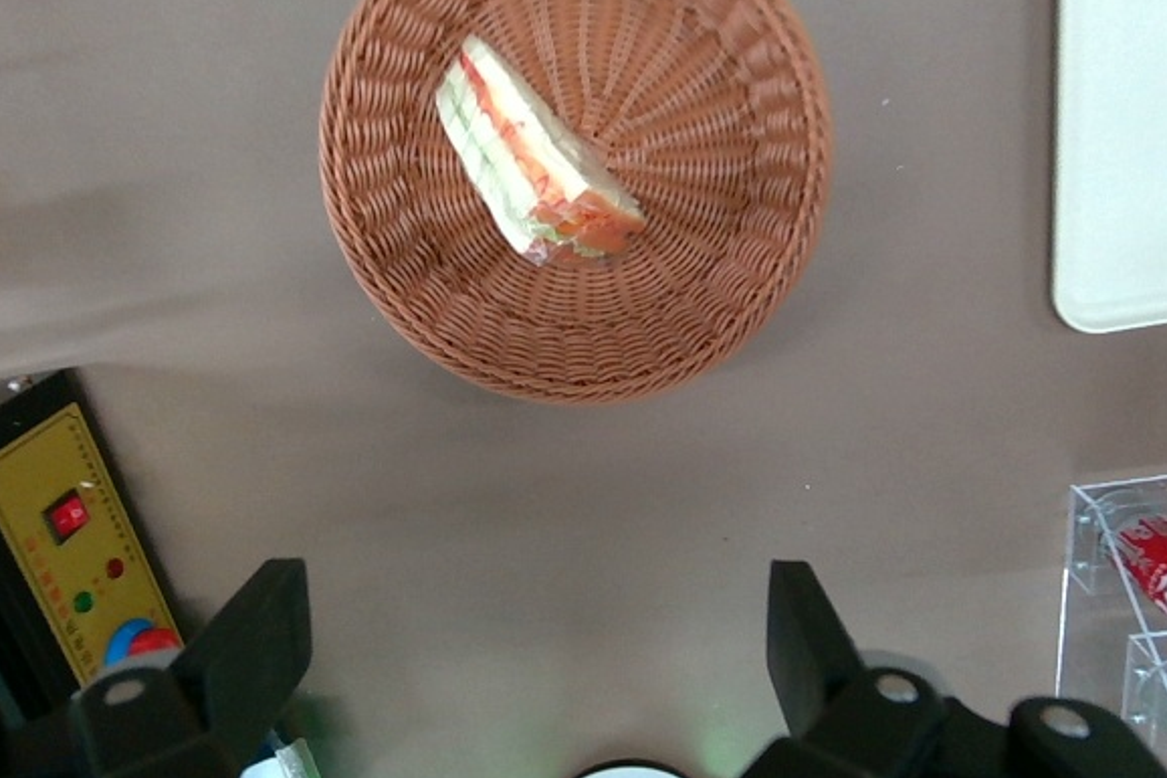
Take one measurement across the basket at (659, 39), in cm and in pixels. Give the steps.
Physical span ~ 28.8 cm
Opposite edges: (322, 145), (830, 145)
Span in pixels = 830 - 322 = 508 px
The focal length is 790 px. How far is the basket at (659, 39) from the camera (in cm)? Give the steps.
Depth = focal length * physical span / span in pixels = 790 * 28.8 / 508 = 44.8 cm
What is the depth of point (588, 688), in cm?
63.4
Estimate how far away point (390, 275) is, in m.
0.48
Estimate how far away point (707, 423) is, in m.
0.56
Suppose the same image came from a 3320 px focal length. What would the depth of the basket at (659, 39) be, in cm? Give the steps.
Depth = focal length * physical span / span in pixels = 3320 * 28.8 / 508 = 188.2 cm
